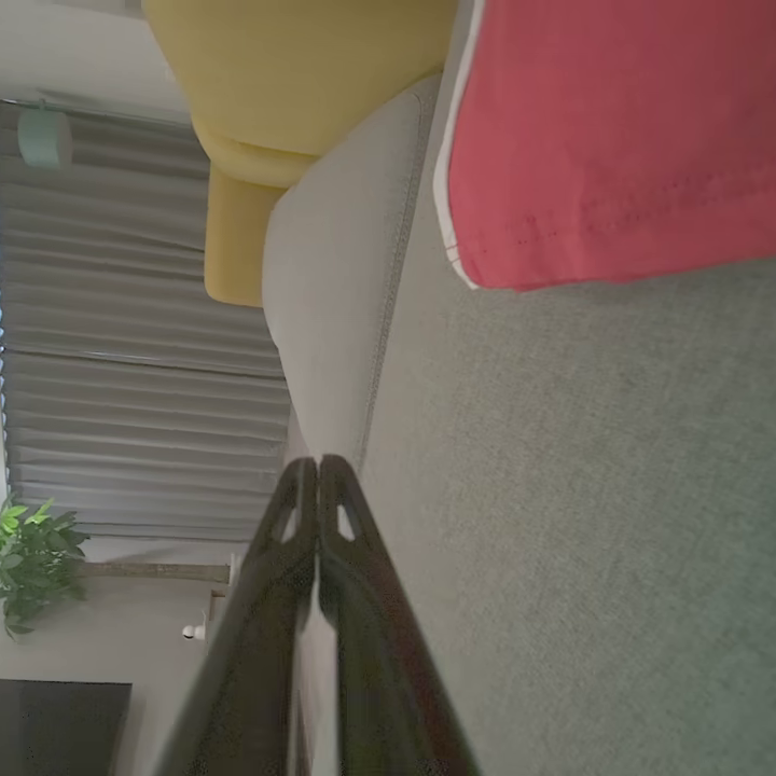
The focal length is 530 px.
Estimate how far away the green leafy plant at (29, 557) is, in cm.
312.8
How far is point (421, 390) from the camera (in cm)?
30.7
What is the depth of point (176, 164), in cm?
331.7
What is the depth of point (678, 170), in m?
0.104
